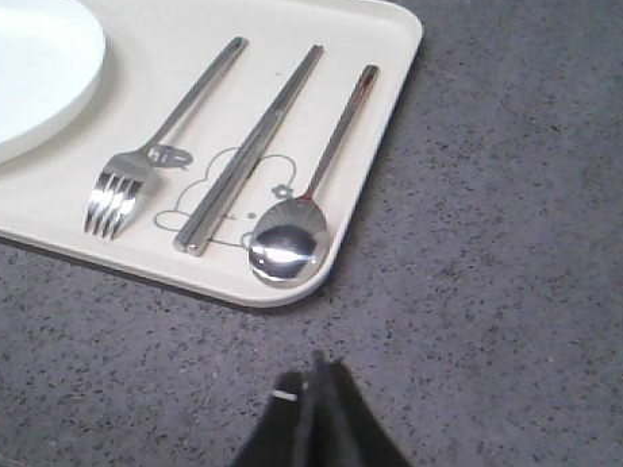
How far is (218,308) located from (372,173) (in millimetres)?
121

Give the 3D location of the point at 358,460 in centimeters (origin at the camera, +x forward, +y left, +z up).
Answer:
(8.2, -0.6, -2.8)

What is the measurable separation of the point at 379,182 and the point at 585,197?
11.0 cm

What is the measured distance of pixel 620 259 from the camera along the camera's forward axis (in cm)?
33.1

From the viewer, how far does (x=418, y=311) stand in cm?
30.7

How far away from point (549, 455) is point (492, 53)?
281 millimetres

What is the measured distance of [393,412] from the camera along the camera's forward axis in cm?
27.4

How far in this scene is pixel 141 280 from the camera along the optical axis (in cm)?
31.7

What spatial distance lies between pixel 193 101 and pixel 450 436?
0.784 feet

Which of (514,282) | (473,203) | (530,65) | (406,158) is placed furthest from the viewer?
(530,65)

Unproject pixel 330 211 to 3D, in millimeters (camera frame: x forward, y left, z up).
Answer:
(347, -10, 12)

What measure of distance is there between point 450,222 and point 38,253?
0.680 feet

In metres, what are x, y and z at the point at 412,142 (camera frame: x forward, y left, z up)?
(0.387, -0.059, 0.053)

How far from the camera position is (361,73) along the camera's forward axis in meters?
0.42

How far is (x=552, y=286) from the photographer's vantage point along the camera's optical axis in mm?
318

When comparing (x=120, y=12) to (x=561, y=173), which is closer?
(x=561, y=173)

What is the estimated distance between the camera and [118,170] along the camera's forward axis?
0.34 meters

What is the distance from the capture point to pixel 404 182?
364 mm

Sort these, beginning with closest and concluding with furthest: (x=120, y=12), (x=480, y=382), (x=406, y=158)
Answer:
1. (x=480, y=382)
2. (x=406, y=158)
3. (x=120, y=12)

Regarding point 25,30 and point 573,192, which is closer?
point 573,192

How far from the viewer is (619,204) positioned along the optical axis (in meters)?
0.36

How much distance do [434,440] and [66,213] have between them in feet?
0.69

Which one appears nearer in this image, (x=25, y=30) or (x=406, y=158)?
(x=406, y=158)
